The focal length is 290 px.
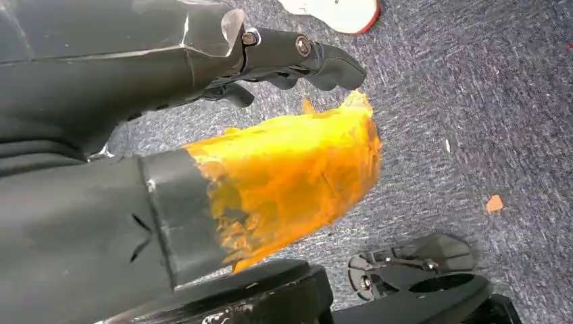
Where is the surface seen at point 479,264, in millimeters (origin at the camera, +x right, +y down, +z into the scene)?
(331, 178, 504)

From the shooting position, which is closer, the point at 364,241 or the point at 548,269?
the point at 548,269

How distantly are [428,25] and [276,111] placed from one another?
39.9 cm

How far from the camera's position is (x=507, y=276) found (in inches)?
19.00

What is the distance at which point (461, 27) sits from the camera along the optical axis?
55.7 cm

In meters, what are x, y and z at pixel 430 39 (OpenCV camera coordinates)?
(0.283, -0.254, 0.586)

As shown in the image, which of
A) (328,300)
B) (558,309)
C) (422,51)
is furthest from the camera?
(422,51)

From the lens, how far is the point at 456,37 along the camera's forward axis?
56.0 centimetres

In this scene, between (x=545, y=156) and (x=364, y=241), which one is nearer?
(x=545, y=156)

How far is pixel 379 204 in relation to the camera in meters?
0.61

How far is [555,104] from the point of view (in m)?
0.47

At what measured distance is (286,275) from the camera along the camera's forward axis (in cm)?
12.4

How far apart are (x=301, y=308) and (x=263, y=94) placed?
2.441ft

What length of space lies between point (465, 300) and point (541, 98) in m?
0.49

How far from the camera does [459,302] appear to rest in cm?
16.6

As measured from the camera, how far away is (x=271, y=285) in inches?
4.53

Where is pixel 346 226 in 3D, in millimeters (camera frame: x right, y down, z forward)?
(123, 139, 641)

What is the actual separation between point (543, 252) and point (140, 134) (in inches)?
48.56

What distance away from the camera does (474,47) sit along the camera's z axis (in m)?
0.54

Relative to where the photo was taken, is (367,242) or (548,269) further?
(367,242)

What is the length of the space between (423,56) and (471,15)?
10.7 centimetres

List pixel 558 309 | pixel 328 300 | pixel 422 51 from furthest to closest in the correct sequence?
pixel 422 51 > pixel 558 309 > pixel 328 300

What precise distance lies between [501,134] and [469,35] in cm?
20.1
